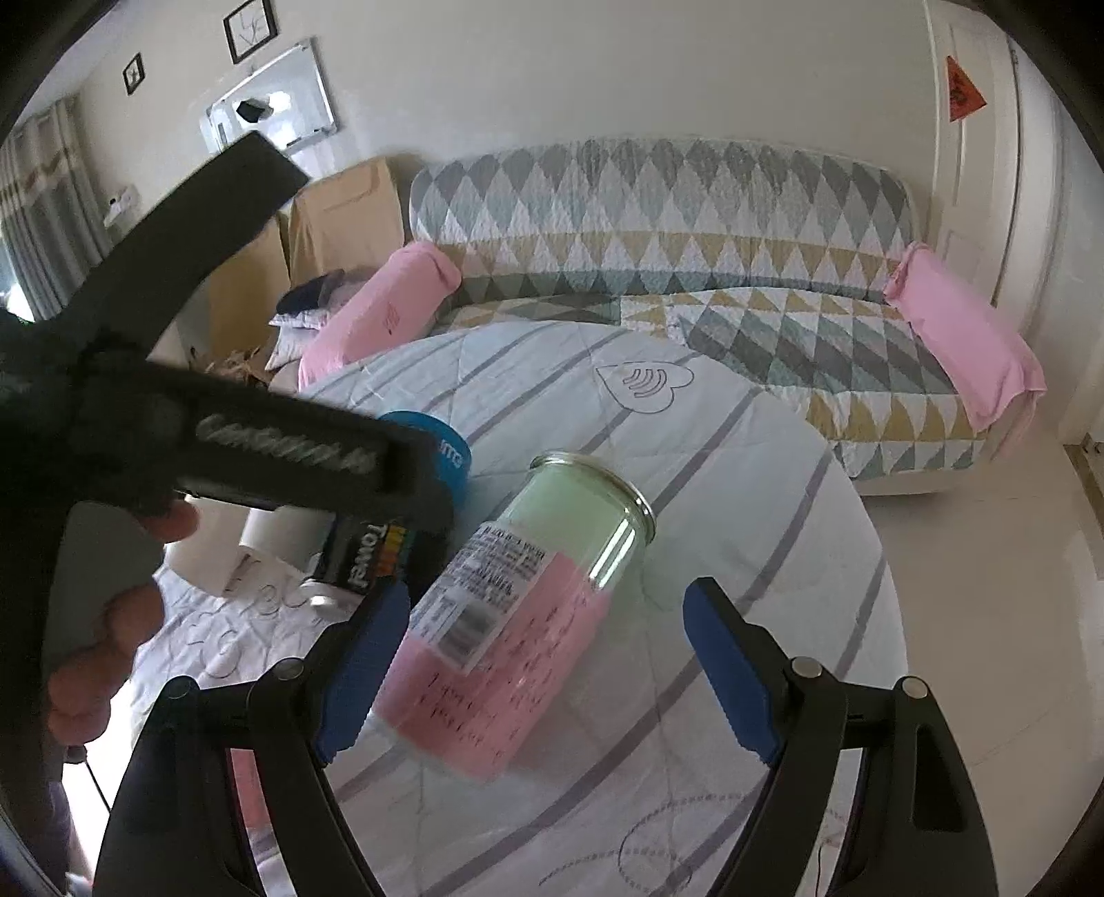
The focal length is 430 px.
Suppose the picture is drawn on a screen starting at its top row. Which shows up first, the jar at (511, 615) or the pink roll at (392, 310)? the pink roll
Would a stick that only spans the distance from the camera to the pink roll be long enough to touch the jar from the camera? yes
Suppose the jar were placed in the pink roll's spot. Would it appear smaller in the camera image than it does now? yes
